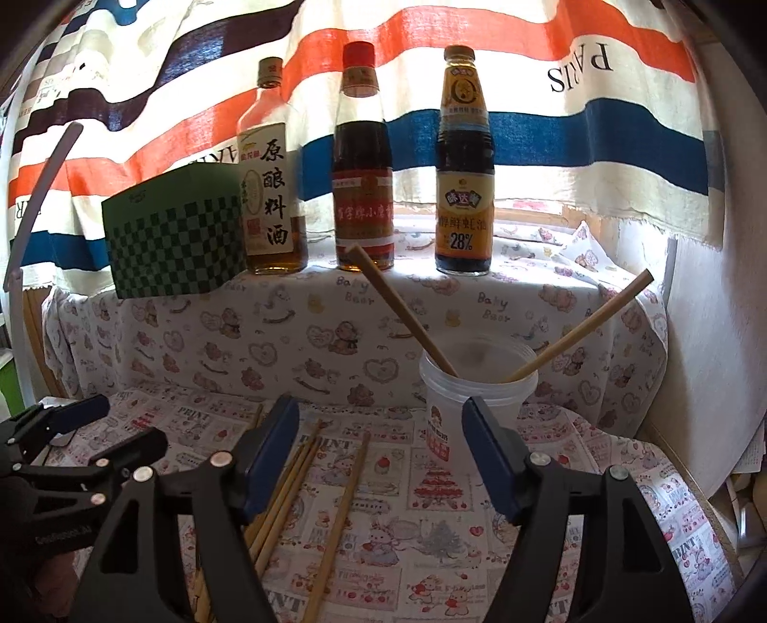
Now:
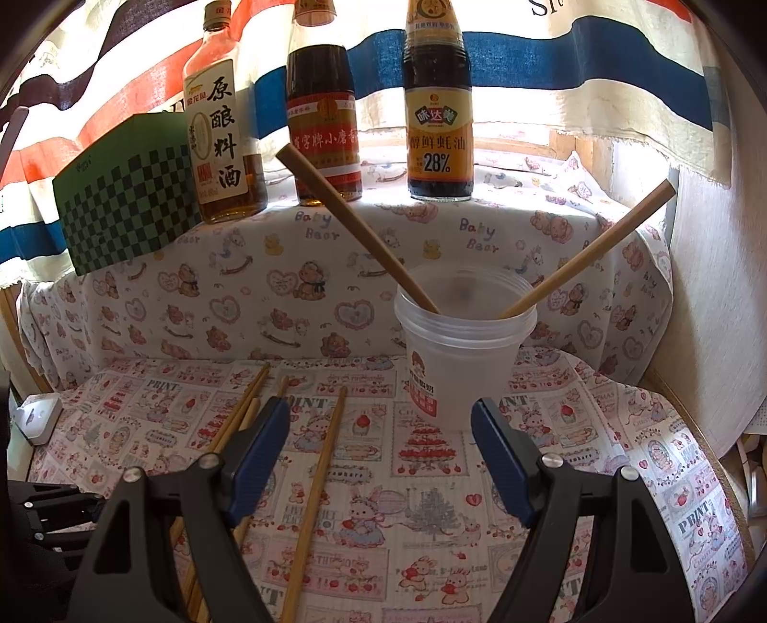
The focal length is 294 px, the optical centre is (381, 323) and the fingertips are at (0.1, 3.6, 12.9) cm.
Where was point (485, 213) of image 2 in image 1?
[500, 287]
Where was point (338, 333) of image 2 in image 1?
[365, 385]
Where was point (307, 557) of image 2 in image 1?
[330, 572]
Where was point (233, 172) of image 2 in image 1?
[281, 231]
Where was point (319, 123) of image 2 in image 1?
[361, 197]
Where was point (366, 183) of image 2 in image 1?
[397, 251]
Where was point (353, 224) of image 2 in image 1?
[387, 295]
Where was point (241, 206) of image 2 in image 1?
[285, 262]
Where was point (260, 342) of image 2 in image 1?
[292, 386]
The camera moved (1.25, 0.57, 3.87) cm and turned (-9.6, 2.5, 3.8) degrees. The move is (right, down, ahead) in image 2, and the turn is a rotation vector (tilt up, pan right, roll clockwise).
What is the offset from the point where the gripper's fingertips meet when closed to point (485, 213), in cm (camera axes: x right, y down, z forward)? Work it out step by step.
Match in image 1: (500, 287)
Lens distortion: too large to triangulate
Depth ≈ 21.6 cm
Right of the camera ≈ 8.5 cm
Down from the camera ≈ -8.9 cm
Offset = (right, down, depth) - fingertips = (8.5, -8.9, 21.6) - (0.1, 3.6, 12.9) = (8.4, -12.5, 8.7) cm
Is that point where the fingertips would close? no
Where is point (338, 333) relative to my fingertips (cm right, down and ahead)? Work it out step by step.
Match in image 1: (365, 385)
Lens distortion: small
Without the rotation = (365, 385) rotated by (9.6, -2.5, -3.8) degrees = (355, 336)
Disparity in x = 355 - 338 = 17 px
Pixels from centre = 355 - 381 = -26 px
Depth = (focal length × move right - pixels from centre × move ahead) / disparity = (294 × 1.25 - (-26) × 3.87) / 17 = (367.5 - (-100.62)) / 17 = 468.12 / 17 = 27.5 cm
Right of the camera = (x - centre x) × depth / focal length = (338 - 381) × 27.5 / 294 = -4.0 cm
Down from the camera = (y - centre y) × depth / focal length = (333 - 323) × 27.5 / 294 = 0.9 cm
Offset = (right, down, depth) - fingertips = (-4.0, 0.9, 27.5) - (0.1, 3.6, 12.9) = (-4.1, -2.7, 14.6) cm
Is that point where the fingertips would close? no
